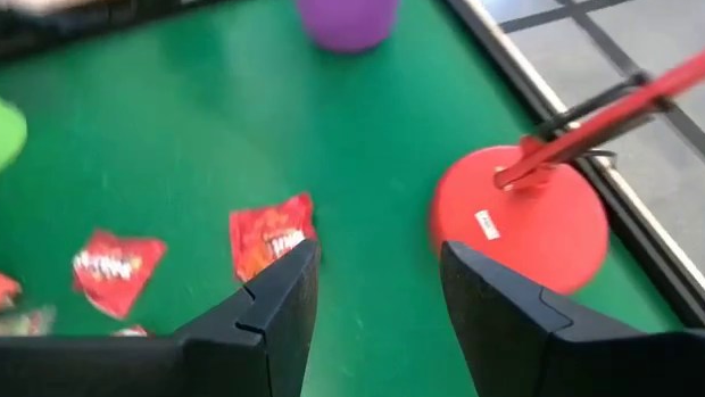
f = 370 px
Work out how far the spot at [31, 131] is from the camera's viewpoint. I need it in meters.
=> The depth is 0.437 m.
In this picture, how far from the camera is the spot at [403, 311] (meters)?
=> Roughly 0.311 m.
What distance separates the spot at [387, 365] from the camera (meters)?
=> Estimated at 0.292 m.
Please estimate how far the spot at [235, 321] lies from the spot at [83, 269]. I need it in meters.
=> About 0.350 m.
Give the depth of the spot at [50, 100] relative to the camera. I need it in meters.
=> It's 0.459 m away.
